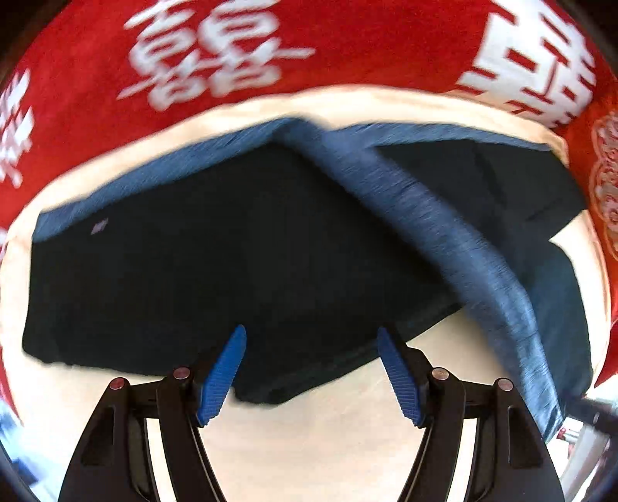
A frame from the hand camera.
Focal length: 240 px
Please report the distance between the lens and the spot at pixel (291, 249). Answer: about 16 cm
Find the dark pants. Give the pixel, then the depth in centimeters. Answer: (232, 263), 16 cm
